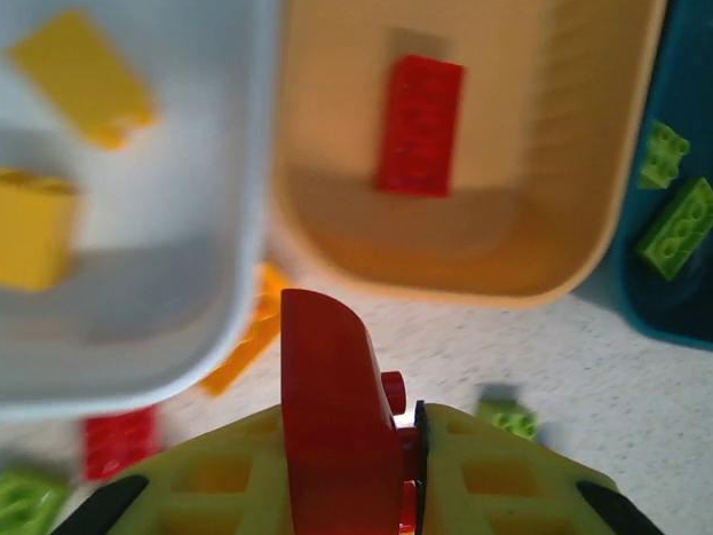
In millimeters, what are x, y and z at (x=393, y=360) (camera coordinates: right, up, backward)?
(21, -54, -258)

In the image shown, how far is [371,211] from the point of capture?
0.236 metres

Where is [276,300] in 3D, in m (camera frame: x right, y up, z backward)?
(-0.038, -0.016, -0.211)

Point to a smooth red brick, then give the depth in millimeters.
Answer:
(329, 383), 75 millimeters

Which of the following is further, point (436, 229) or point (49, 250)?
point (436, 229)

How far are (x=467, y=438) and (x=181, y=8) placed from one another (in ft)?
0.689

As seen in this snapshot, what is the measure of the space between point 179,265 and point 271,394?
8.4 cm

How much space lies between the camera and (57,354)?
0.624 feet

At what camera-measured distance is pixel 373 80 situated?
226 millimetres

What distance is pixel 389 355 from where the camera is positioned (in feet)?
0.845

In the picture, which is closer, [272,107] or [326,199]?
[272,107]

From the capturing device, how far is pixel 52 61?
0.520ft

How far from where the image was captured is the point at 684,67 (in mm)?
285

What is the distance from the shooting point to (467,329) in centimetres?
27.1

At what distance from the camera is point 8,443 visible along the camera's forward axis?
8.06 inches

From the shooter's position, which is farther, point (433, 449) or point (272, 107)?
point (272, 107)

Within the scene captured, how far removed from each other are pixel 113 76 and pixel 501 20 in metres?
0.197

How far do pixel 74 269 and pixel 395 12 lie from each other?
198 millimetres
